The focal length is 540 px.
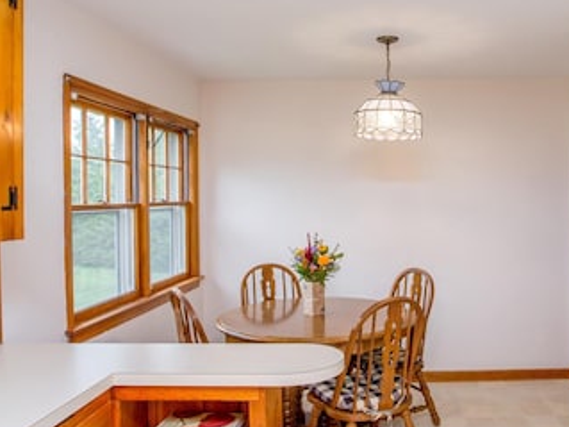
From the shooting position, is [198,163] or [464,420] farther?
[198,163]

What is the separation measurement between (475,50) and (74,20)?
2268 millimetres

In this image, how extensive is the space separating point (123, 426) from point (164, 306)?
1.98 meters

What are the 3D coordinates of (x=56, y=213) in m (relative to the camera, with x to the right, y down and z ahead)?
(-1.00, -0.01, 2.73)

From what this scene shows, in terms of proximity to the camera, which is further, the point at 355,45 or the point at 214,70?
the point at 214,70

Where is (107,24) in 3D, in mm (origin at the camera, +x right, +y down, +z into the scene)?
(-917, -1023, 3140)

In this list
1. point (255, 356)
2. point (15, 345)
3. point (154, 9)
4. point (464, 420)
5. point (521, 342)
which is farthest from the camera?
point (521, 342)

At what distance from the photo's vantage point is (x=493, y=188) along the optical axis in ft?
13.8

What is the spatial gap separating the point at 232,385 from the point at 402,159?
2.99m

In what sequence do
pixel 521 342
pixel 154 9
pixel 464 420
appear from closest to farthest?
pixel 154 9 < pixel 464 420 < pixel 521 342

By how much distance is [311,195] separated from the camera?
4486 mm

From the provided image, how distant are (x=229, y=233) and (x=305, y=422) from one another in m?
1.72

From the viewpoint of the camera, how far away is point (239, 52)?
3.65 m

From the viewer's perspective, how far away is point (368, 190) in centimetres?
440

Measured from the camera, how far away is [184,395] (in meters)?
1.80

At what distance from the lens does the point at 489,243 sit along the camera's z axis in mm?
4221

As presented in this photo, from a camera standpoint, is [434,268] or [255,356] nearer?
[255,356]

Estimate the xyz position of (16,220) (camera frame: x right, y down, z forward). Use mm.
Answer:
(-841, 19, 1972)

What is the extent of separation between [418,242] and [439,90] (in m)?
1.25

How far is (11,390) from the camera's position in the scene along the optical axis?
1.76 metres

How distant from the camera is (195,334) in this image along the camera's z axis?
2799mm

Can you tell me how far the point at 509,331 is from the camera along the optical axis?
4.21 m

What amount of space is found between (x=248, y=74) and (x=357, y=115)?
1.44 meters
